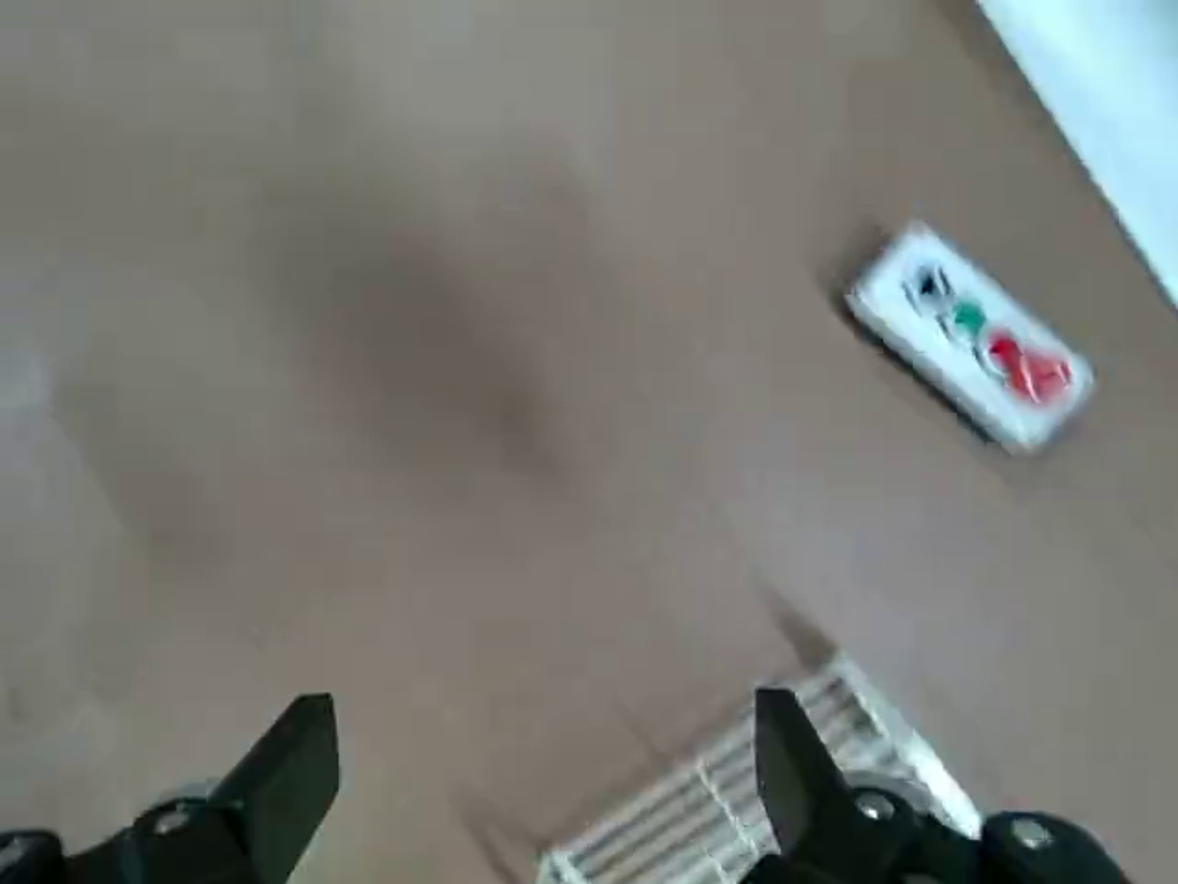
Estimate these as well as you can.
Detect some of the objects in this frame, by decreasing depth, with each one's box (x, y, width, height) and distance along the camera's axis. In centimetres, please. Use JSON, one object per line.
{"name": "white metal wire rack", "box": [539, 656, 442, 228], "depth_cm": 60.0}
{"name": "white sheet", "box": [979, 0, 199, 306], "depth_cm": 56.9}
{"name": "white rectangular box", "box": [847, 225, 246, 228], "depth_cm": 52.1}

